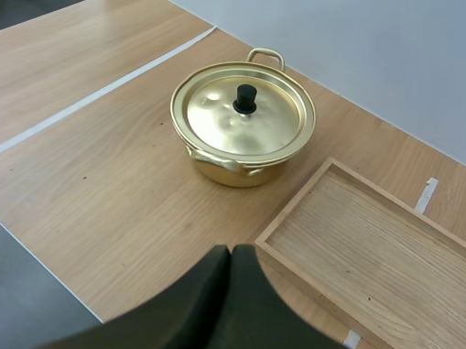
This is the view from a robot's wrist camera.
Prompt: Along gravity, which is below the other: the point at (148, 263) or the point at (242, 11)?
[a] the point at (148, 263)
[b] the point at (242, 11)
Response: [a]

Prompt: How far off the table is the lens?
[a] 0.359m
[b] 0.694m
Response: [a]

